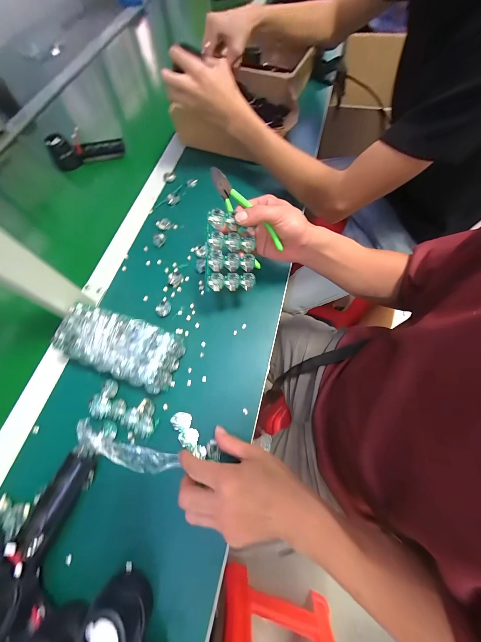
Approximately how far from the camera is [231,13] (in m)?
0.462

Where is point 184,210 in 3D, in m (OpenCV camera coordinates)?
(-0.116, -0.228, 0.482)

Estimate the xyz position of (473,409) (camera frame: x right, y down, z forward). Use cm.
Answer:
(17.6, 6.7, 17.6)

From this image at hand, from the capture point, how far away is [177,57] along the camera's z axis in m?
0.373

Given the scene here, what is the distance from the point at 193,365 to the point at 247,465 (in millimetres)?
155

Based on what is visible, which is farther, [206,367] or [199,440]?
[206,367]

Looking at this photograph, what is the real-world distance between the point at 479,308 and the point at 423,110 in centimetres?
32.8

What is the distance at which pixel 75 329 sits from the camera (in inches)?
12.91

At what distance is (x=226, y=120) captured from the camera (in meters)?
0.417

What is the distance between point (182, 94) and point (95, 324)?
40.1 centimetres

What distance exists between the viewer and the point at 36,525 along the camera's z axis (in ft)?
0.872

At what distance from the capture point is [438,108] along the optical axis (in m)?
0.315

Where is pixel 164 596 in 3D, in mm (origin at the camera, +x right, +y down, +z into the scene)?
(-89, 325, 274)

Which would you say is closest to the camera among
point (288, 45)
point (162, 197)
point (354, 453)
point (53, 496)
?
point (53, 496)

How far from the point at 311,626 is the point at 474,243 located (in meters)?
0.997

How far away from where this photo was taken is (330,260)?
1.151 ft

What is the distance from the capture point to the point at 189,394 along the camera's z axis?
338 millimetres

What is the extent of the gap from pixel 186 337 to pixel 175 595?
31.7 cm

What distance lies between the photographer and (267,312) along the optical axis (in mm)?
383

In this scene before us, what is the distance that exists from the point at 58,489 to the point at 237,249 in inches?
14.86

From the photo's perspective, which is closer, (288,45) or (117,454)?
(117,454)

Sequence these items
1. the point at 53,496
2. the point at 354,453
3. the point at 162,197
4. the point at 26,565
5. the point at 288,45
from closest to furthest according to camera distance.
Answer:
the point at 26,565 < the point at 53,496 < the point at 354,453 < the point at 162,197 < the point at 288,45

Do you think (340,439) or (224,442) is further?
(340,439)
